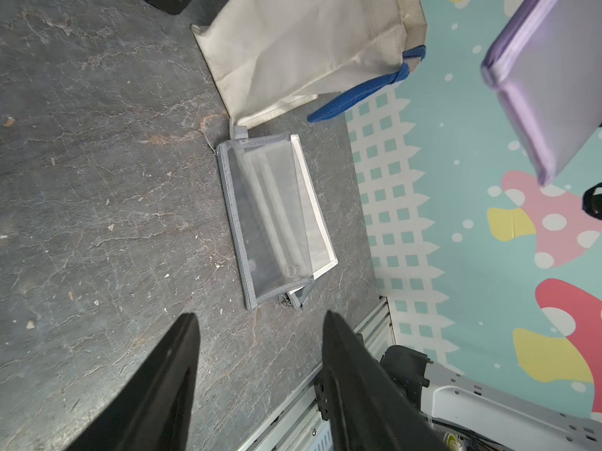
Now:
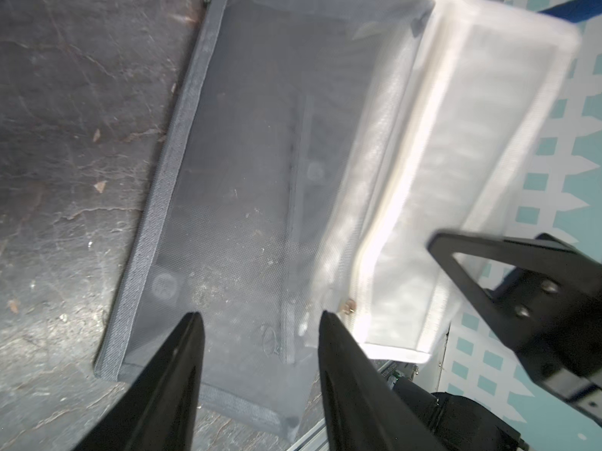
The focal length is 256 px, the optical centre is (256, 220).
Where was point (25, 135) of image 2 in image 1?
[74, 206]
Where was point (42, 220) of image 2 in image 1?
[83, 247]
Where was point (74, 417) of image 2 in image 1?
[105, 371]
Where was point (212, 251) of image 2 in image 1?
[177, 260]
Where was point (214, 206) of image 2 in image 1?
[174, 233]
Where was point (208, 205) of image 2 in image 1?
[171, 233]
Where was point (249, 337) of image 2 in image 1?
[213, 320]
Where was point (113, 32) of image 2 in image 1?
[111, 154]
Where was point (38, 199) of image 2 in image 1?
[81, 237]
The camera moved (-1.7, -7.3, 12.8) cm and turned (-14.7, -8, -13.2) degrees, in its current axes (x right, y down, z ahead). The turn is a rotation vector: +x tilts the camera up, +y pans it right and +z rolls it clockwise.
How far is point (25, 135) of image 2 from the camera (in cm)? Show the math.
Same point in image 1: (74, 206)
Lens distortion: small
With the camera's turn undone = (74, 206) rotated by (14.7, 8, 13.2) degrees = (128, 105)
Disparity in x = 128 - 25 = 103 px
Pixels from centre = 128 - 256 = -128 px
Depth = (focal length * move right - pixels from centre * move ahead) / disparity = (256 * (-1.7) - (-128) * 12.8) / 103 = (-435.2 - (-1638.4)) / 103 = 1203.2 / 103 = 11.7 cm
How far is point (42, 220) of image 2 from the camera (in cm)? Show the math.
Same point in image 1: (83, 247)
Lens distortion: small
With the camera's turn undone = (83, 247) rotated by (14.7, 8, 13.2) degrees = (133, 148)
Disparity in x = 133 - 42 = 91 px
Pixels from centre = 133 - 256 = -123 px
Depth = (focal length * move right - pixels from centre * move ahead) / disparity = (256 * (-1.7) - (-123) * 12.8) / 91 = (-435.2 - (-1574.4)) / 91 = 1139.2 / 91 = 12.5 cm
